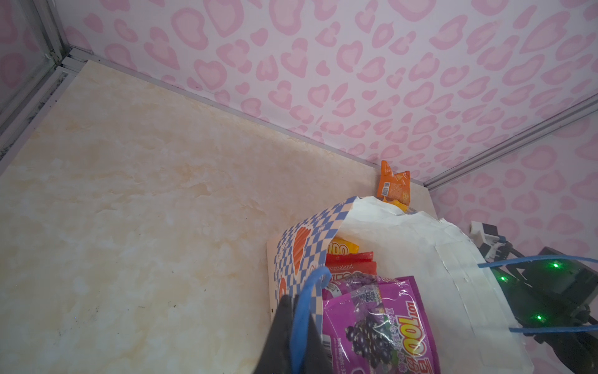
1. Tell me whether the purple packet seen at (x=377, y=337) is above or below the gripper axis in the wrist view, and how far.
Down 8.1 in.
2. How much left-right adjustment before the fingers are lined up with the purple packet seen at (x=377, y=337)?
Right 4.6 in.
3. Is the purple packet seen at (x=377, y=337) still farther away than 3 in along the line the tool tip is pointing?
Yep.
